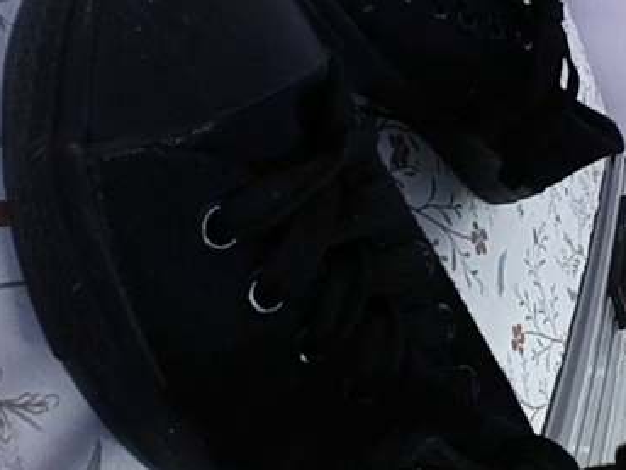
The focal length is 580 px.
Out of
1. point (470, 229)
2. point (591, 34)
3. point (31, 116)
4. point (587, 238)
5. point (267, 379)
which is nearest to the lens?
point (31, 116)

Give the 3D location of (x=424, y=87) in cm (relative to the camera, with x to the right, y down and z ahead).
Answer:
(3.9, -5.2, 19.5)

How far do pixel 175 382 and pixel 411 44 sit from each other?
131mm

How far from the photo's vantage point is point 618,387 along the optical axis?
449 millimetres

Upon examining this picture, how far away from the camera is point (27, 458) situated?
102mm

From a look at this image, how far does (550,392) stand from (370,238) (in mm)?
252

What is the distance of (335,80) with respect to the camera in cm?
12.7

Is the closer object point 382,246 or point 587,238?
point 382,246

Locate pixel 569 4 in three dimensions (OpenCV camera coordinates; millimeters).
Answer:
(312, -287, 628)

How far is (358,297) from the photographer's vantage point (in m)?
0.117

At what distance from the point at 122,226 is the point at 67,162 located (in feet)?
0.048

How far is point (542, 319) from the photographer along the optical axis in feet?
1.069

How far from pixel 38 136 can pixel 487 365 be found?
0.118 meters

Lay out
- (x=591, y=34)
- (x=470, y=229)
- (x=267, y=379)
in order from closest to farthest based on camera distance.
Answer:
(x=267, y=379) → (x=470, y=229) → (x=591, y=34)

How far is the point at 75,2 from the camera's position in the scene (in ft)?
0.300

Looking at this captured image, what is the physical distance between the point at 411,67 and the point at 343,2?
39 millimetres

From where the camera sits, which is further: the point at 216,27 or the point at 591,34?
the point at 591,34

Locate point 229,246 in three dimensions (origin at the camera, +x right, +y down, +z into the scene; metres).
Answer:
(-0.015, 0.002, 0.106)

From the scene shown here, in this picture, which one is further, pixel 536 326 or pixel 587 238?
pixel 587 238

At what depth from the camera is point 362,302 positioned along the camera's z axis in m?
0.119

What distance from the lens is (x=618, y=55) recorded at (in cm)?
63.4

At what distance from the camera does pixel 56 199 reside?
3.60 inches
